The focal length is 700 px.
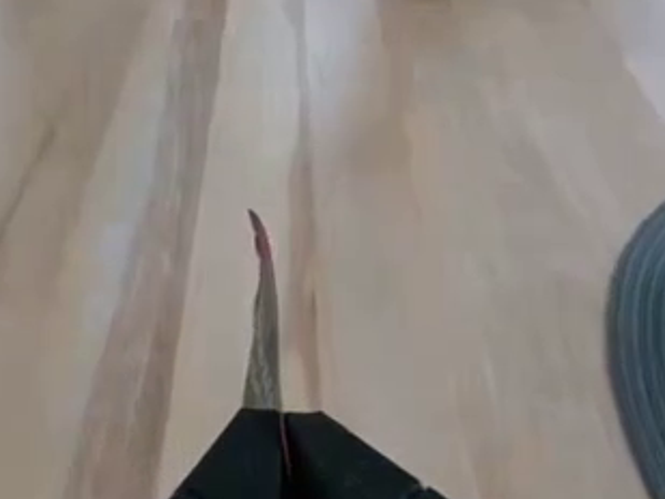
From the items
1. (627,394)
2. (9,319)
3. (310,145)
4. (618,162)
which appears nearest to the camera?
(9,319)

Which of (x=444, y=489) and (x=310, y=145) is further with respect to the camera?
(x=310, y=145)

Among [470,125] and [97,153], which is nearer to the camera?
[97,153]

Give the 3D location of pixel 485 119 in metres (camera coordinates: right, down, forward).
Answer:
(0.074, -0.064, 0.376)

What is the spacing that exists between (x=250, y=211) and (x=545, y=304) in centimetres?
11.8

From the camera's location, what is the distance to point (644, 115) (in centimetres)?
40.6

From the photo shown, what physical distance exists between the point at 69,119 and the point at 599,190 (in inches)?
9.57

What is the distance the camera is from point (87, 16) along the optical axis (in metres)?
0.392

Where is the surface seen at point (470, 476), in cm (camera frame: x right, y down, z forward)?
(4.0, 6.8, 21.3)

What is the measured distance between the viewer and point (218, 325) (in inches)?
9.37

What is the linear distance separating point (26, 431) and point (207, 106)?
7.75 inches

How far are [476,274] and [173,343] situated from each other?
12.3cm

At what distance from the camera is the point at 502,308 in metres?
0.273

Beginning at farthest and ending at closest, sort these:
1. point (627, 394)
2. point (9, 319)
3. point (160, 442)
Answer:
point (627, 394) > point (9, 319) > point (160, 442)

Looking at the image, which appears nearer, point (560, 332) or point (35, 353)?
point (35, 353)

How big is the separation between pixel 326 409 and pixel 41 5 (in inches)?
12.14

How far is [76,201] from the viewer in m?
0.273

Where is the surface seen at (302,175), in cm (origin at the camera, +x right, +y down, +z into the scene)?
(-1.5, -3.2, 31.3)

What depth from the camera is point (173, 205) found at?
28.2cm

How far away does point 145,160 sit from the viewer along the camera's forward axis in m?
0.301

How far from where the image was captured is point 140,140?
312 millimetres

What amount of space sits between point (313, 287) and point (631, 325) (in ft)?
0.384

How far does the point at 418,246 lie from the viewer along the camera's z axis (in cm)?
29.1
